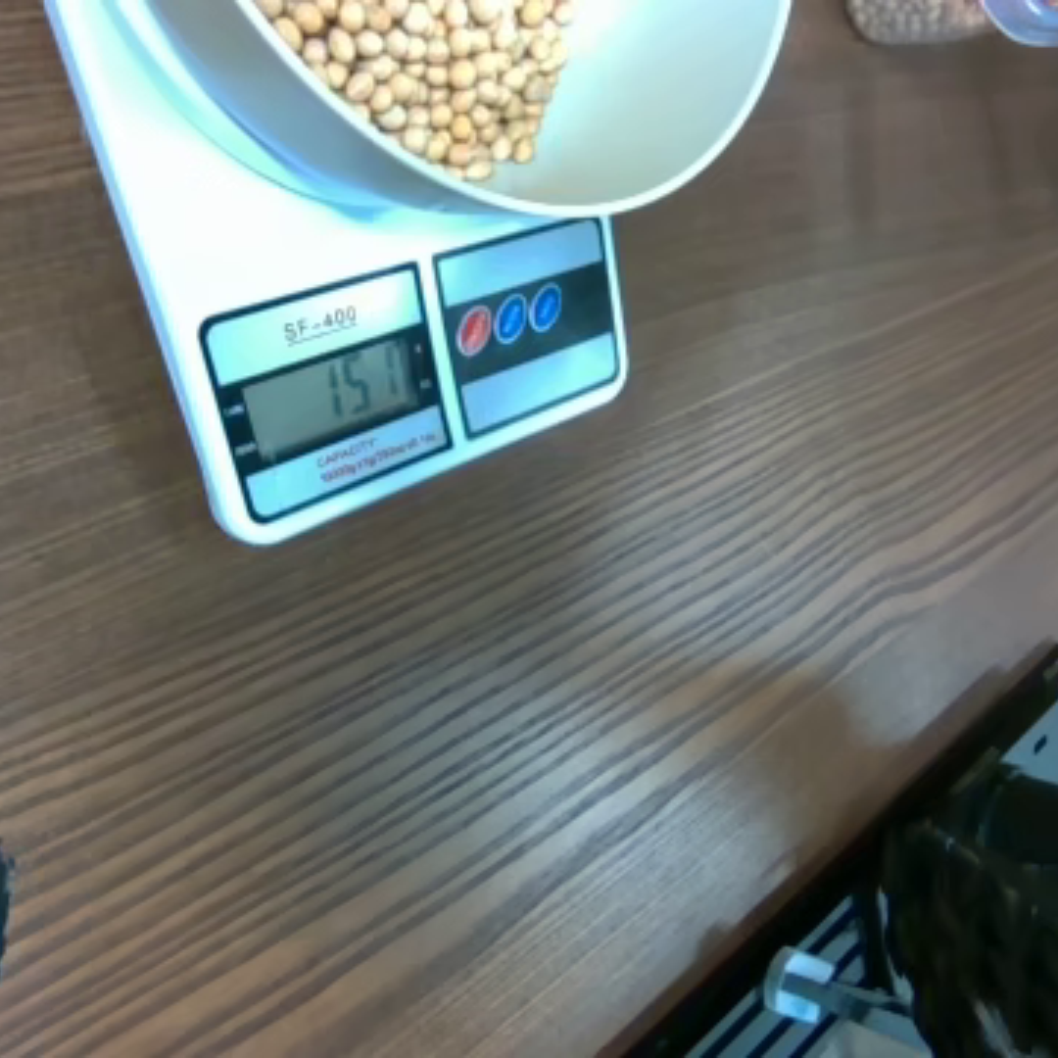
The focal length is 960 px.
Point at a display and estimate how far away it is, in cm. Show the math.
Pixel: (345, 392)
Opposite edges: (319, 361), (345, 430)
Size in the image = √((345 - 319)² + (430 - 361)²) = 74 px
Real size ≈ 2.0 cm
Depth = focal length × real size / size in the image = 960 × 2.0 / 74 = 25.9 cm
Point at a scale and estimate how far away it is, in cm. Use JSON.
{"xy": [386, 333], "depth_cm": 26.5}
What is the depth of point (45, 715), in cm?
24.0
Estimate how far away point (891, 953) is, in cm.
43.6
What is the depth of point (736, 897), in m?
0.41
